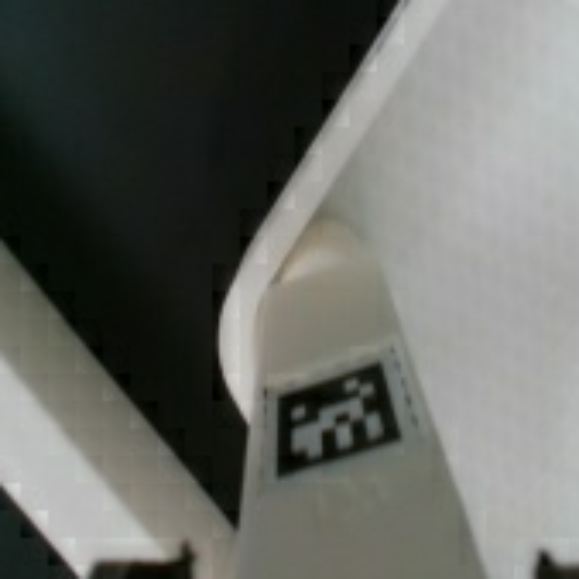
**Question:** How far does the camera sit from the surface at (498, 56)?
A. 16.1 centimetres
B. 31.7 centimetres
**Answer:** A.

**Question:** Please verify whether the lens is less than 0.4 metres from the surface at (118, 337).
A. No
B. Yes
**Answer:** B.

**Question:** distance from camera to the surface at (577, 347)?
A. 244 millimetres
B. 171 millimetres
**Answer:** B.

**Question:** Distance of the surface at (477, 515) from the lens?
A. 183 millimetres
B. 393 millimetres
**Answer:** A.

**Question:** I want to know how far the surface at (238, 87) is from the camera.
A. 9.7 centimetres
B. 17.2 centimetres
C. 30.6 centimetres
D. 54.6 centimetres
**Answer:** B.

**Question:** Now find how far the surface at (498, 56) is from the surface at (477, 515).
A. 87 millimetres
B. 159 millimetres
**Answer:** A.

